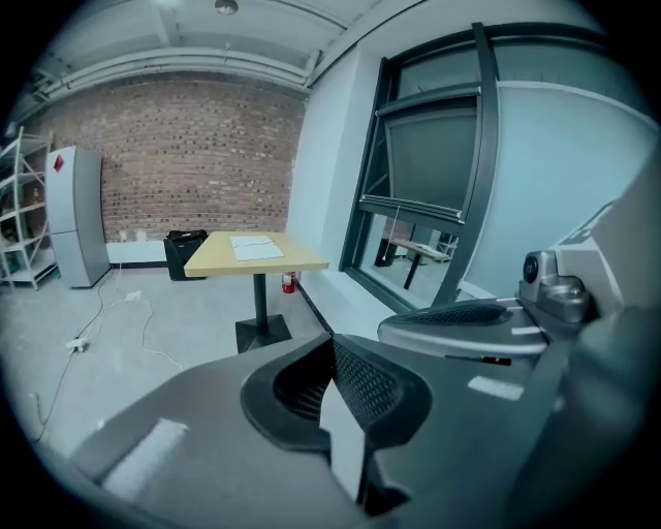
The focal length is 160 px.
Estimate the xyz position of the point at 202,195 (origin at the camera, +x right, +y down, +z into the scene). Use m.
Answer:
(-7.165, -3.472, 6.548)

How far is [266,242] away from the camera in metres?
3.779

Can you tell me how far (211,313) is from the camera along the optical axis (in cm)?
506.6

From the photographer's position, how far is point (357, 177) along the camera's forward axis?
550.4 centimetres

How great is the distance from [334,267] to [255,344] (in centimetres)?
415.5

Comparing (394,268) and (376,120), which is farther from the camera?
(394,268)

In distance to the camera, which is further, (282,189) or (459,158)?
(282,189)

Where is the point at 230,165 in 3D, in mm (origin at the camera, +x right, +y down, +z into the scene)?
(-5687, -5108, 6739)

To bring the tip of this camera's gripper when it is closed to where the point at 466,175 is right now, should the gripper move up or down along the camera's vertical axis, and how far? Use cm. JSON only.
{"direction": "up", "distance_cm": 219.0}

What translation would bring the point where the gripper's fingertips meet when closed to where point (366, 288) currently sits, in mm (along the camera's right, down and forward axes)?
(1089, 993, 5467)

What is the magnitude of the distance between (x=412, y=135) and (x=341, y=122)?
2.585m

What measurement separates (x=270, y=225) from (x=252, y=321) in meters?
6.016

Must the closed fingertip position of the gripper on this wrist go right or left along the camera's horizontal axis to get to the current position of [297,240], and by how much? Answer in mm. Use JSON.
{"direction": "left", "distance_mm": 1164}

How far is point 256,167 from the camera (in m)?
7.473

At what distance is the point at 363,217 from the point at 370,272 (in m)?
2.466

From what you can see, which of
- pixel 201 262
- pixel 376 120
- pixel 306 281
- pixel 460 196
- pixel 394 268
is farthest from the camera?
pixel 394 268

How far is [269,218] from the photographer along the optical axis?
8.911 m

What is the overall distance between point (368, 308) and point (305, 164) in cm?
731.4

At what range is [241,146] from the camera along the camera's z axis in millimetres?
6593

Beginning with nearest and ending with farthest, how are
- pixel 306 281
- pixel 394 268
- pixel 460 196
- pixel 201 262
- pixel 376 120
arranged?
pixel 201 262
pixel 460 196
pixel 376 120
pixel 306 281
pixel 394 268

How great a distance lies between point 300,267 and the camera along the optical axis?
3.000m

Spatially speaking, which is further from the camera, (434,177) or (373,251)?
(373,251)

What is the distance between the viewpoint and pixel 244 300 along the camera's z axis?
6.285 m

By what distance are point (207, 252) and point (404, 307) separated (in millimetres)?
5091

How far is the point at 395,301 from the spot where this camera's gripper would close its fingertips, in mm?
4909

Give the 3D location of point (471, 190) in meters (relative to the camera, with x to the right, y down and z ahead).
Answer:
(3.024, -1.557, 2.665)

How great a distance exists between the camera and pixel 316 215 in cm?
620.1
